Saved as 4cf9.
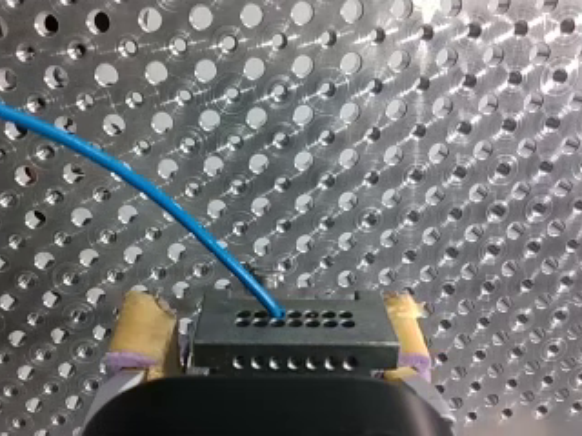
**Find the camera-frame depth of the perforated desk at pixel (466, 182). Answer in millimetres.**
254 millimeters

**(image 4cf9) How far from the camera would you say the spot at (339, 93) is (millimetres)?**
233 millimeters

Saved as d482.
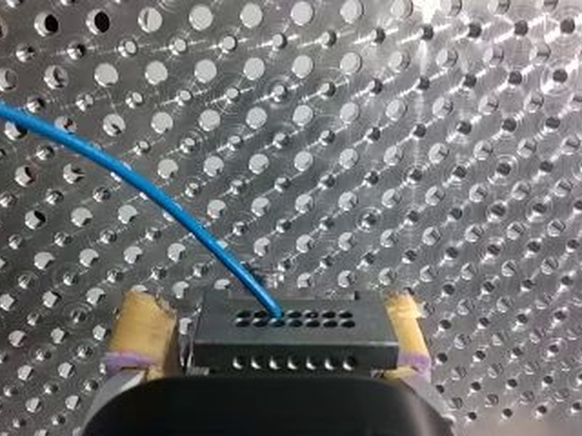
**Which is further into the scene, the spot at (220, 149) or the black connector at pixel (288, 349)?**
the spot at (220, 149)

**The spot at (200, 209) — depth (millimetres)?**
244 millimeters

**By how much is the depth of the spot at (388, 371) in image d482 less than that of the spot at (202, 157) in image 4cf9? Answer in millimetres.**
125 millimeters

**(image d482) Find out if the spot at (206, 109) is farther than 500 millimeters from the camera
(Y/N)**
N

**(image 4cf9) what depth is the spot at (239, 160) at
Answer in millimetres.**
238 millimeters

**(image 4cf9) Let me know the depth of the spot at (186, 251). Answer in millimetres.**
250 millimeters

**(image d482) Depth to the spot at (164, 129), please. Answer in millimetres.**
230 millimeters

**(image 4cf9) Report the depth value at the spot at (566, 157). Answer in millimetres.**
255 millimeters

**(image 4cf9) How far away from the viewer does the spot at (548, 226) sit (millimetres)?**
267 millimeters

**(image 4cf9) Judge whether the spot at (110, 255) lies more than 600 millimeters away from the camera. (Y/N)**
N

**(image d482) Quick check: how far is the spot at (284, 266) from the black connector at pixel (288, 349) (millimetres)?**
149 millimeters

